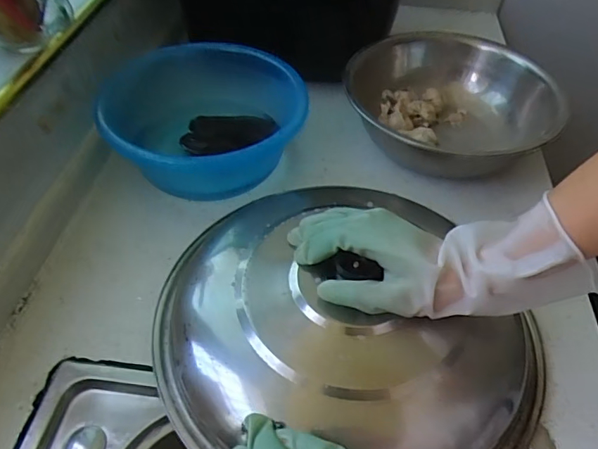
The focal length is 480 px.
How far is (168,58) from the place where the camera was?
0.63 metres

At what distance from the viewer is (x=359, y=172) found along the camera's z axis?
61.9 centimetres

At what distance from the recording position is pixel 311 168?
0.62 meters

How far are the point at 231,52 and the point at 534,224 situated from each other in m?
0.45

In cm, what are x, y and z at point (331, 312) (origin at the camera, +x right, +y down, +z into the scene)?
(2.8, 7.4, 40.7)

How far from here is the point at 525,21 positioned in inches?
36.55

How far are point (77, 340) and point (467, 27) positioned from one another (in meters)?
0.89

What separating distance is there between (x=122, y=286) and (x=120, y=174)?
0.15 m

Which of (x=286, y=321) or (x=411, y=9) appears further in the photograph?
(x=411, y=9)

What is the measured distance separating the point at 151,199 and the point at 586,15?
2.851 ft

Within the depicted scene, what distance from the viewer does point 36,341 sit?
0.45 metres

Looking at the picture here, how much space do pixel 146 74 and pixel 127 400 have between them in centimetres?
42.0

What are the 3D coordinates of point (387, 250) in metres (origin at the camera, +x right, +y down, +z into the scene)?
(0.072, 0.021, 0.392)

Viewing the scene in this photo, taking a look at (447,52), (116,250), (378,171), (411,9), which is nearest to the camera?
(116,250)

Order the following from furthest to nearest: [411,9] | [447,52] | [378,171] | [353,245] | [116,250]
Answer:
[411,9] > [447,52] > [378,171] > [116,250] > [353,245]

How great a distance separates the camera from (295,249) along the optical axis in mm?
452

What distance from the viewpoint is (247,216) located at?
54.5cm

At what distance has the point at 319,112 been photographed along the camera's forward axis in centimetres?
68.3

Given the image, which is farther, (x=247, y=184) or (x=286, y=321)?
(x=247, y=184)

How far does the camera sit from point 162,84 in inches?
25.66

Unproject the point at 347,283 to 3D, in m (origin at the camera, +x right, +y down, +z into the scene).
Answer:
(0.040, 0.048, 0.399)

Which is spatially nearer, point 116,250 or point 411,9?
point 116,250

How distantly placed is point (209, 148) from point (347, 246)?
26.5 cm
